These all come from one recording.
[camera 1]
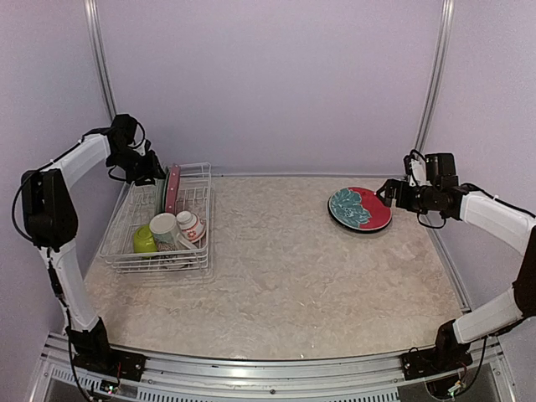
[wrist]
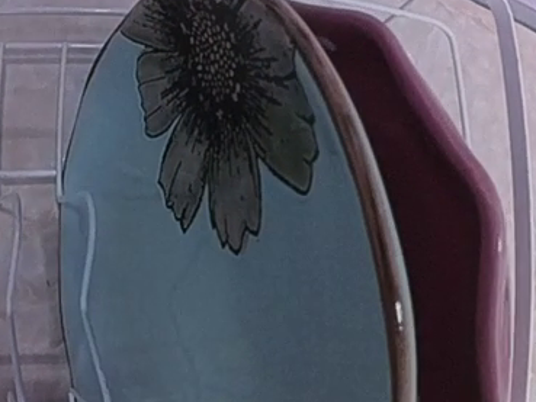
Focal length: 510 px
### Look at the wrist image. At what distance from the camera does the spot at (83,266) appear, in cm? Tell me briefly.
Looks like 20.9 cm.

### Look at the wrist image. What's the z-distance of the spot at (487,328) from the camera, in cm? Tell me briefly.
8.8 cm, roughly.

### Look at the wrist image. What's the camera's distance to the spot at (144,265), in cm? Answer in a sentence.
That's 17.2 cm.

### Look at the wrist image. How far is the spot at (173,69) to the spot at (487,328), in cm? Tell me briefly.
About 11.3 cm, straight-line.

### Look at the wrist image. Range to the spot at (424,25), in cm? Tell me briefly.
Looks like 33.3 cm.

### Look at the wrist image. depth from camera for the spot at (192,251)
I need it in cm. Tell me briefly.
About 14.8 cm.

